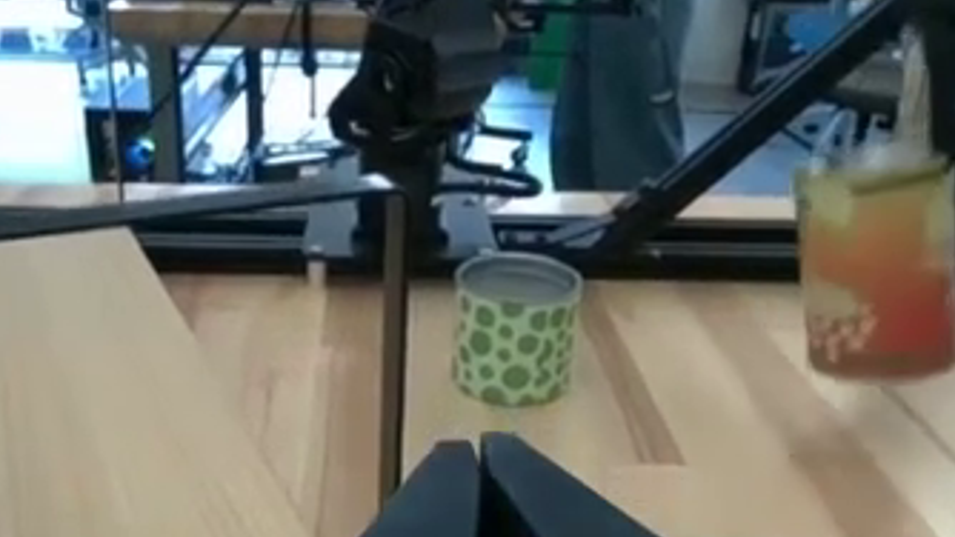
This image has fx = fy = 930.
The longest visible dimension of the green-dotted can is 8 centimetres.
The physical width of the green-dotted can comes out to 6 centimetres.
